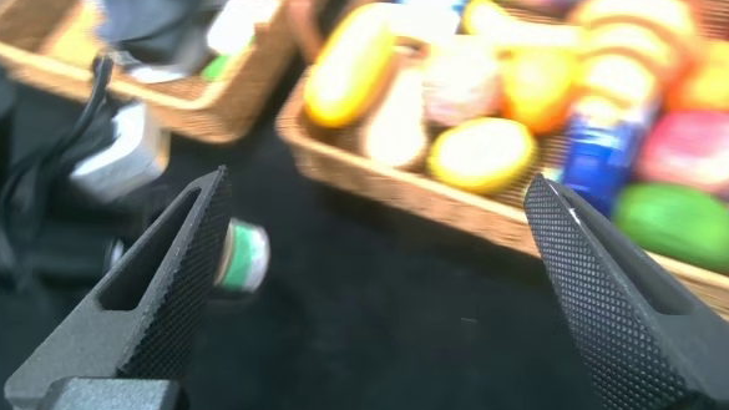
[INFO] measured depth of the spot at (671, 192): 29.4 cm
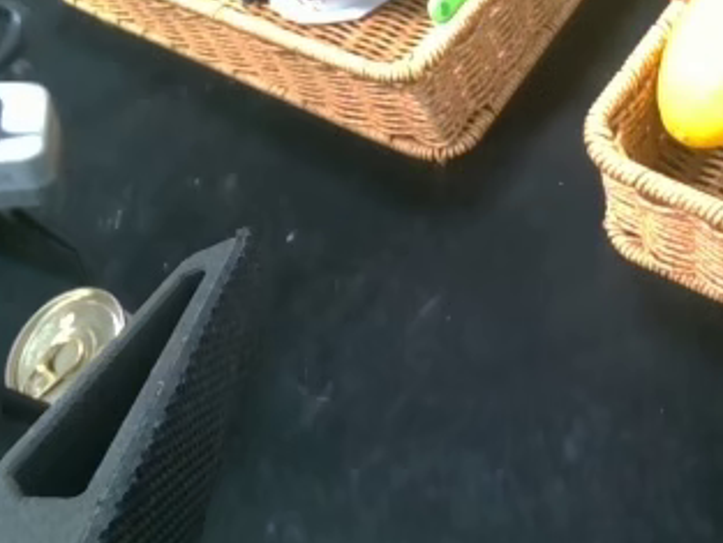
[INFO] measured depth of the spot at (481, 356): 33.0 cm
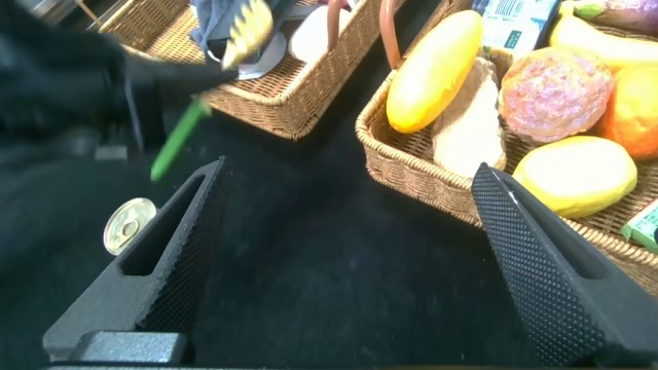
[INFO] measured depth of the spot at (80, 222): 42.7 cm
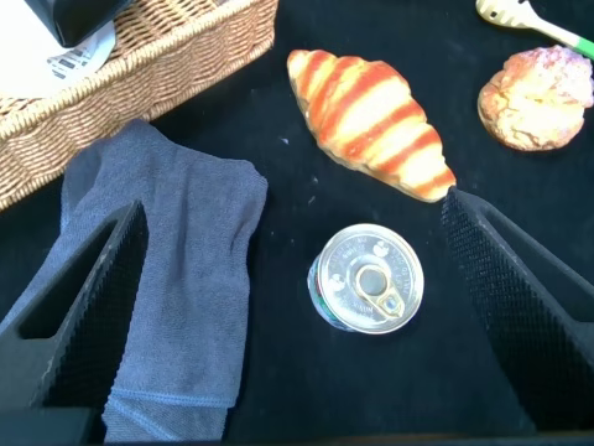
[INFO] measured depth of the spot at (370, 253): 25.1 cm
